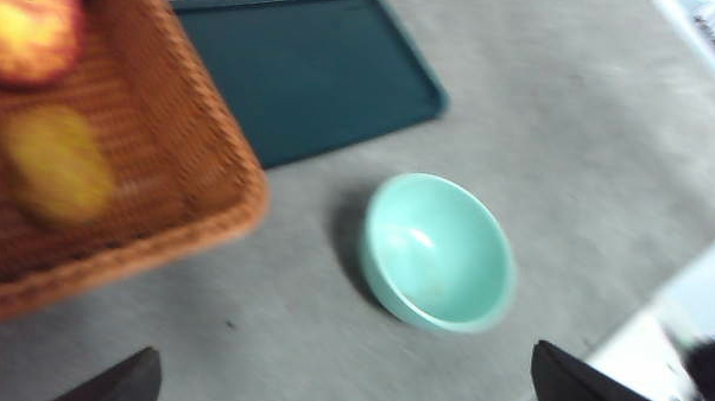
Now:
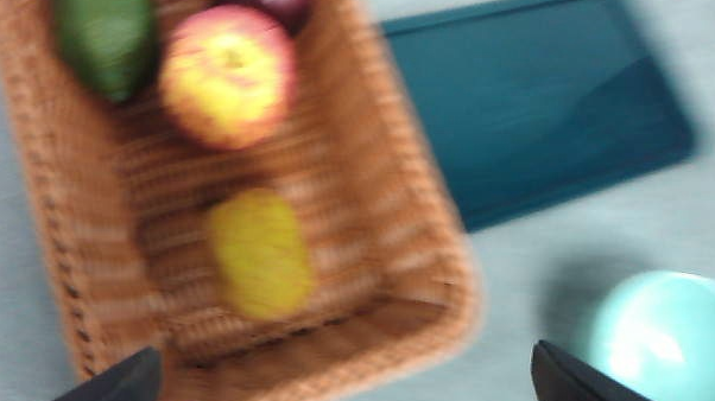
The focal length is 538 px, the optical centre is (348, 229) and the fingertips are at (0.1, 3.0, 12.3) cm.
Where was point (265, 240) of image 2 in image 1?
[60, 141]
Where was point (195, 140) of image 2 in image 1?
out of view
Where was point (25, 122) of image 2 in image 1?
out of view
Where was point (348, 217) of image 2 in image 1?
[150, 152]
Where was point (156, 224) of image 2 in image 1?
out of view
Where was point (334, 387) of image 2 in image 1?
[134, 259]
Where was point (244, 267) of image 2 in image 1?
[39, 165]
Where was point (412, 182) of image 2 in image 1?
[199, 101]
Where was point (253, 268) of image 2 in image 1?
[49, 166]
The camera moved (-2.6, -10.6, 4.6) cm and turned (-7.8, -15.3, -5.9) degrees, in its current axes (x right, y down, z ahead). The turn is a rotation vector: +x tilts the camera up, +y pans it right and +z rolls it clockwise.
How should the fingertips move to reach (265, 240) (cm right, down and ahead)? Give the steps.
Match in image 1: (60, 141)
Lens distortion: small
Corrected for the turn = (60, 141) rotated by (7.8, 15.3, 5.9) degrees = (232, 55)
Disparity in y = 55 − 240 = -185 px
Pixels from centre = 55 − 229 = -174 px
Depth = (focal length × move down − pixels from centre × move ahead) ÷ disparity = (538 × (-10.6) − (-174) × 4.6) ÷ (-185) = (-5702.8 − (-800.4)) ÷ (-185) = -4902.4 ÷ (-185) = 26.5 cm
Right of the camera = (x − centre x) × depth ÷ focal length = (265 − 348) × 26.5 ÷ 538 = -4.1 cm
Down from the camera = (y − centre y) × depth ÷ focal length = (240 − 229) × 26.5 ÷ 538 = 0.5 cm
From the fingertips = (right, down, depth) − fingertips = (-4.1, 0.5, 26.5) − (0.1, 3.0, 12.3) = (-4.2, -2.5, 14.2) cm
Would the fingertips close on that exact spot? no
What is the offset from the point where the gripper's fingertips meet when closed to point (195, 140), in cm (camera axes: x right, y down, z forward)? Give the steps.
Match in image 1: out of view, so can't triangulate
Estimated depth ≈ 29.8 cm
Right of the camera = (x − centre x) × depth ÷ focal length = (195 − 348) × 29.8 ÷ 538 = -8.5 cm
Down from the camera = (y − centre y) × depth ÷ focal length = (140 − 229) × 29.8 ÷ 538 = -4.9 cm
From the fingertips = (right, down, depth) − fingertips = (-8.5, -4.9, 29.8) − (0.1, 3.0, 12.3) = (-8.6, -7.9, 17.5) cm
Would the fingertips close on that exact spot? no
